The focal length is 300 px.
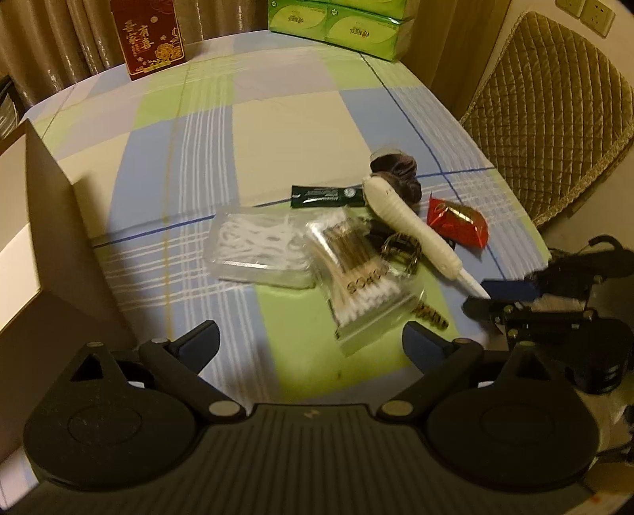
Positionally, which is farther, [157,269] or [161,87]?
[161,87]

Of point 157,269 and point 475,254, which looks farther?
point 475,254

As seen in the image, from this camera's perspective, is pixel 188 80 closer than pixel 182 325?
No

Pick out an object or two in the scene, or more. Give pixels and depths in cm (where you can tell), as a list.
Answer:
- white toothbrush (422, 231): 21.5 cm
- dark sachet (325, 195): 26.5 cm
- red gift box (148, 35): 32.3 cm
- cardboard box (35, 237)
- quilted chair (546, 111): 48.3 cm

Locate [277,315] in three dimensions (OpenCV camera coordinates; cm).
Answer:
(-2.5, 4.7, 21.7)

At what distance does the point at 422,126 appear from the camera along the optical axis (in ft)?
1.105

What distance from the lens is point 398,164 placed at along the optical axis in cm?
25.5

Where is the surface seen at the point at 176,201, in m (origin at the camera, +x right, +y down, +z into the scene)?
(-0.132, -0.049, 0.263)

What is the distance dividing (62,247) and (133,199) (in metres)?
0.122

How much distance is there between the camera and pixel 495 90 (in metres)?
0.611

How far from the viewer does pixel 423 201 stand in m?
0.278

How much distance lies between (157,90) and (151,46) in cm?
9.3

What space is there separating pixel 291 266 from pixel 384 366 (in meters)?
0.101

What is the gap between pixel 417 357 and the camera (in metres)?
0.120

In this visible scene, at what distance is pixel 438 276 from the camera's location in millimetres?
239

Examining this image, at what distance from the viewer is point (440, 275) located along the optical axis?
0.785ft

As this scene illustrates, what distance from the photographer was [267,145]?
11.93 inches
